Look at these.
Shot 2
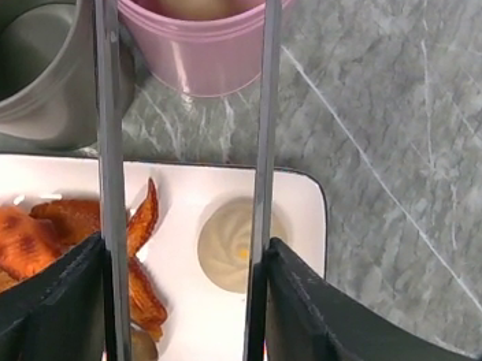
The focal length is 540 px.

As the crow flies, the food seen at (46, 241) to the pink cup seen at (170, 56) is 14.0 centimeters.
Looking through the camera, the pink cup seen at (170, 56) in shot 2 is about 28.5 centimeters away.
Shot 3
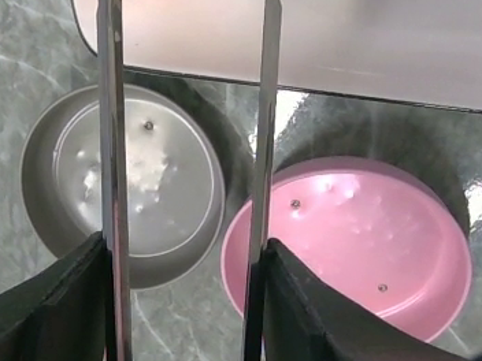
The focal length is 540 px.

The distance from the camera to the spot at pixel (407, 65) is 21.4 centimeters.
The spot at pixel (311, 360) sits 7.5 centimeters from the camera.
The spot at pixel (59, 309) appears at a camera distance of 9.2 centimeters.
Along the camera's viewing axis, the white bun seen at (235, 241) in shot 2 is 33.7 centimeters out.
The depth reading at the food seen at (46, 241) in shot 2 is 32.7 centimeters.
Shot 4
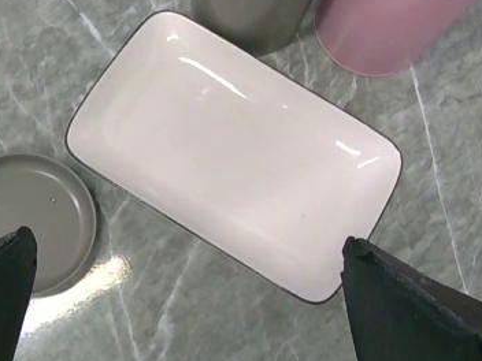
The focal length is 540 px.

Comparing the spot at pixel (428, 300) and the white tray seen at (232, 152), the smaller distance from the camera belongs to the spot at pixel (428, 300).
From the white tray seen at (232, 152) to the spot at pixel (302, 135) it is 6.2 centimeters.
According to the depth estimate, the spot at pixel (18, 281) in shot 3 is 37.9 centimeters from the camera.
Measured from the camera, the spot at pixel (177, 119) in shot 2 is 38.3 centimeters away.
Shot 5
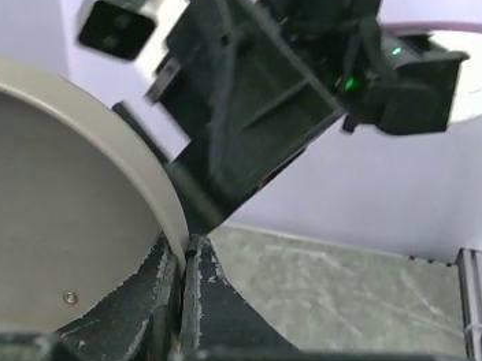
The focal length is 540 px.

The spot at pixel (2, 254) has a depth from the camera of 15.3 centimeters.
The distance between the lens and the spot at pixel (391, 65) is 35.7 centimeters.
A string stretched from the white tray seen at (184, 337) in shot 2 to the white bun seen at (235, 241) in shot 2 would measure 8.3 centimeters.
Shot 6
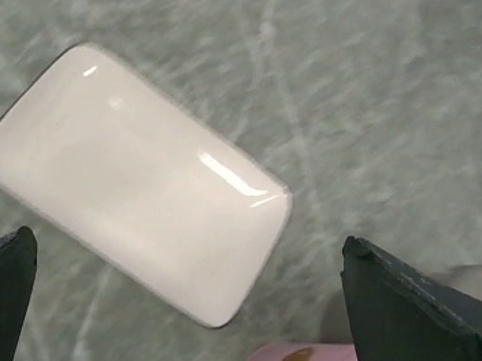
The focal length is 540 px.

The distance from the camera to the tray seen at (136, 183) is 46.9 centimeters.
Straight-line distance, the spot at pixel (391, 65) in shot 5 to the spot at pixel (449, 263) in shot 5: 65.7 centimeters.
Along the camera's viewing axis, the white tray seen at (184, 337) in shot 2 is 36.6 centimeters out.
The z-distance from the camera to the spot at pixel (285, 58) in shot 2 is 38.8 centimeters.
